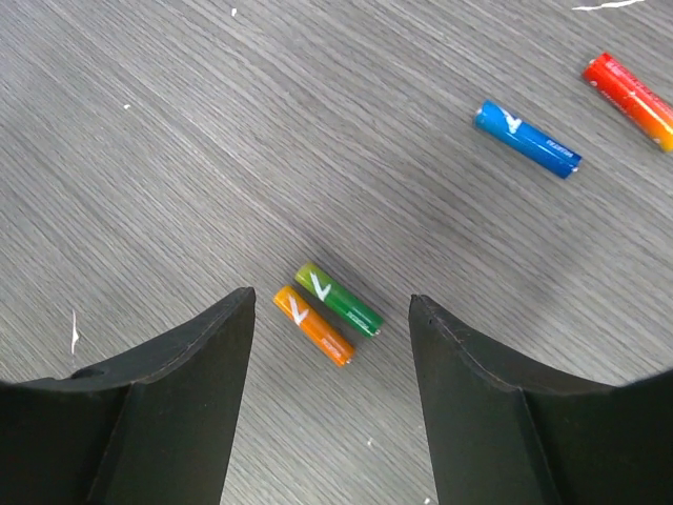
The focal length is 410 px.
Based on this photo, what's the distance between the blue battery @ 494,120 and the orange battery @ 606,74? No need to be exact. 4 cm
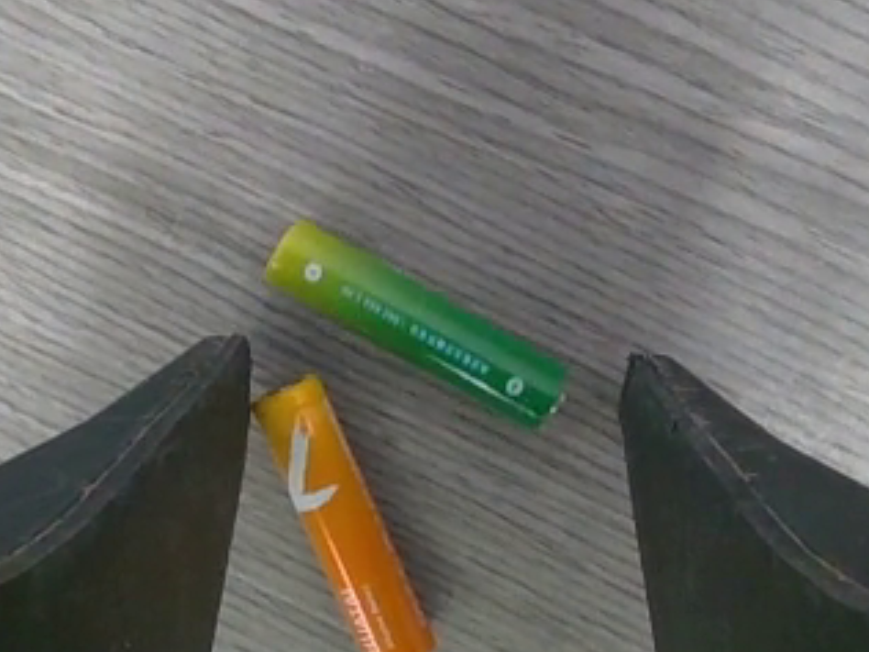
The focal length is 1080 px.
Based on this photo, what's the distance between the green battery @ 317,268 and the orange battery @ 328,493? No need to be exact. 3 cm
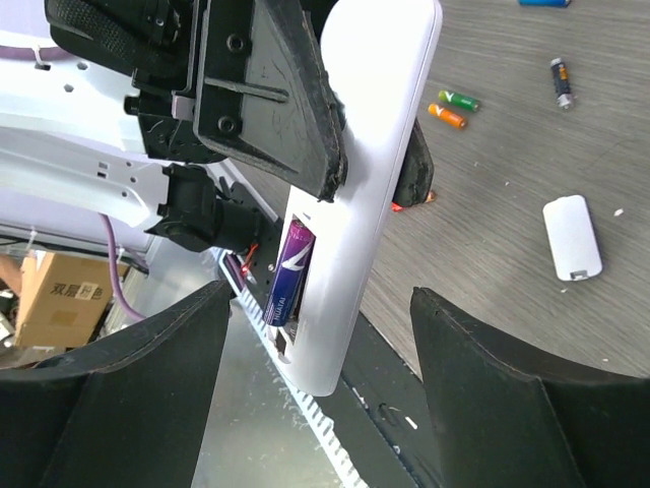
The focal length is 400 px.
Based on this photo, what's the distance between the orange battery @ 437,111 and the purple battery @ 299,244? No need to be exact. 29 cm
